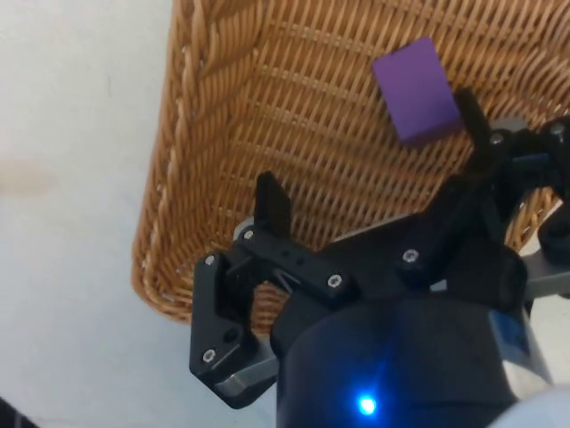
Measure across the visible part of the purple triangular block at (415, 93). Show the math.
Physical span ≈ 3.0 cm
Endpoints: (386, 105), (447, 82)
Span in the image = sqrt((447 - 386)^2 + (105 - 82)^2) = 65 px
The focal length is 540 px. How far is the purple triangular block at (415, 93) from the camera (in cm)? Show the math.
Distance from the camera = focal length * physical span / span in the image = 540 * 3.0 / 65 = 24.9 cm
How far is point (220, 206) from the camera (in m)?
0.352
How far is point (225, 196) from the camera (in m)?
0.346
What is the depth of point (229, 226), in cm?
35.8
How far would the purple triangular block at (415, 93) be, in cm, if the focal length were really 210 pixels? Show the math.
Distance from the camera = focal length * physical span / span in the image = 210 * 3.0 / 65 = 9.7 cm
